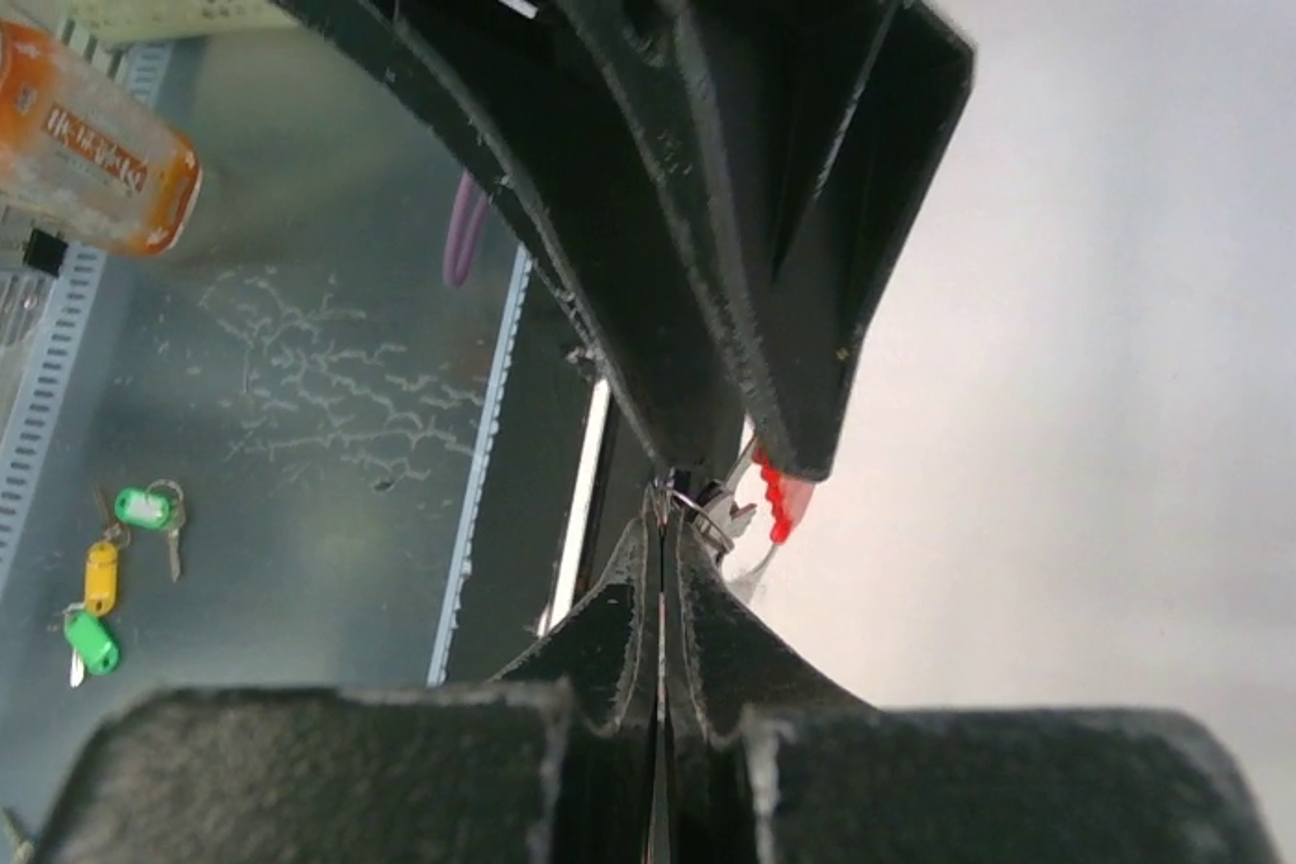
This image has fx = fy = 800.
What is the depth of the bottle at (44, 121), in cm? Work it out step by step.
Real size ≈ 10.3 cm
Opposite edges: (0, 202), (80, 56)
Size in pixels = √((80 - 0)² + (202 - 56)²) = 166 px
Distance = focal length × real size / size in pixels = 800 × 10.3 / 166 = 49.6 cm
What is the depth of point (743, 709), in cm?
6.9
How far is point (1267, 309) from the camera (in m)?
0.43
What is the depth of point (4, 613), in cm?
54.7
